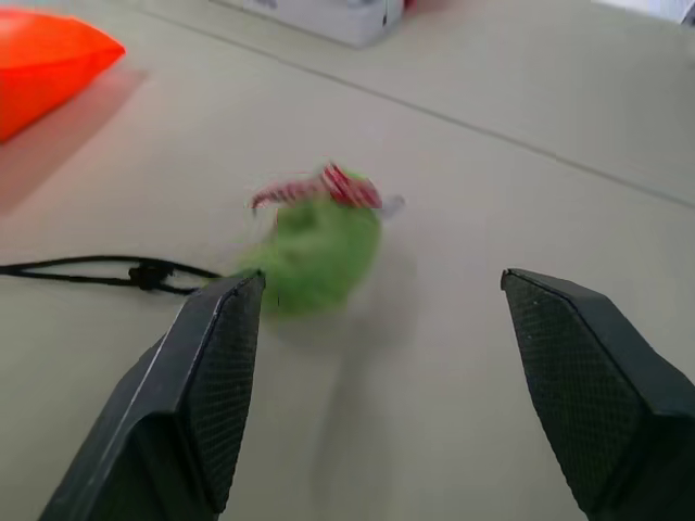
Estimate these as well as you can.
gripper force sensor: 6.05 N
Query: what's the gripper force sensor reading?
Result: it's reading 6.05 N.
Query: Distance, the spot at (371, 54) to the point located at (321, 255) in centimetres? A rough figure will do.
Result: 25 centimeters.
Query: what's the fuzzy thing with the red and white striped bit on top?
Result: it looks like a green plush toy, though it's blurry.
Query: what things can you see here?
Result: fuzzy green toy, black cord, orange object, white object, gripper fingers
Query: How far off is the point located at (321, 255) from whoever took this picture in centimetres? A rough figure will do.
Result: 14 centimeters.
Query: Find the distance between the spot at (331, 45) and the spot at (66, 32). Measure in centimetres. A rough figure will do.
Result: 18 centimeters.
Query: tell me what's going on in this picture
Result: a black gripper is open above a pale surface with a blurry fuzzy green toy, a black cord and a bright orange object partly in view.
